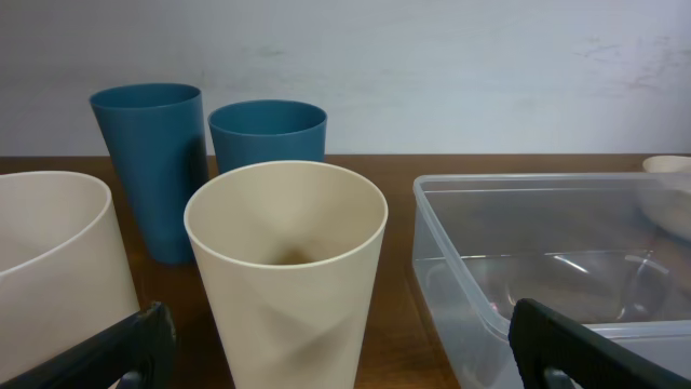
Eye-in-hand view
Input: Want to know: the container near column 553, row 238 or the blue cup near column 149, row 117, nearer the gripper tips? Format: JSON
Output: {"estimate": "blue cup"}
